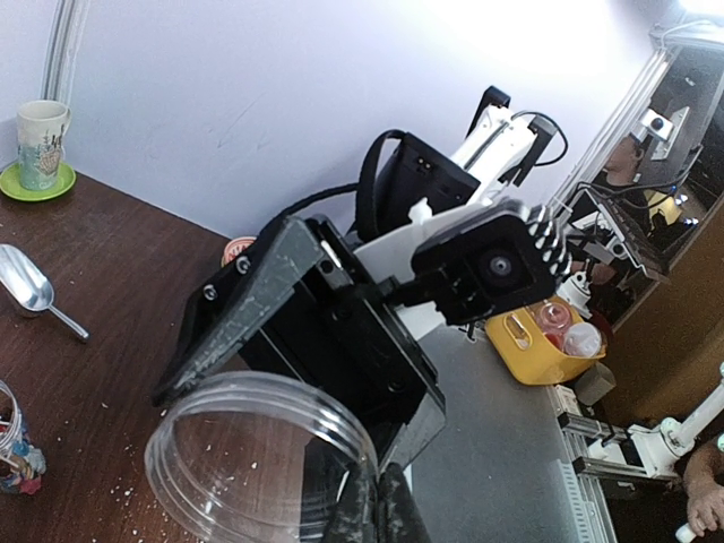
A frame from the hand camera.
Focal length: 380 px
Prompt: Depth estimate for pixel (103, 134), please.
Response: 23.4 in

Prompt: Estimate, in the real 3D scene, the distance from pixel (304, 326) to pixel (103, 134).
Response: 29.1 in

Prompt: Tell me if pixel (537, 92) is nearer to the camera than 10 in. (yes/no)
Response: no

